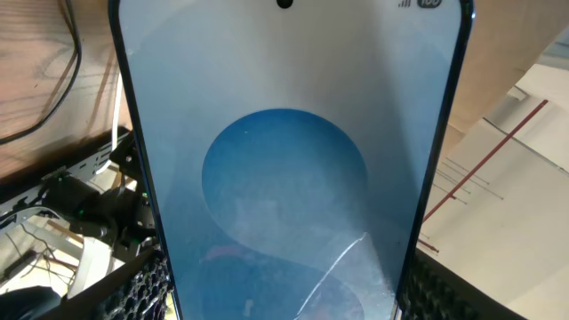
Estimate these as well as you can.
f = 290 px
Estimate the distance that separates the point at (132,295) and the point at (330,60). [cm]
7.4
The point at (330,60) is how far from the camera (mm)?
63
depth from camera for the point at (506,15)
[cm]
69.7
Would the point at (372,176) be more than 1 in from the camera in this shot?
yes
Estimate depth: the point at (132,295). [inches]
2.8
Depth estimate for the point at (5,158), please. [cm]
38.9
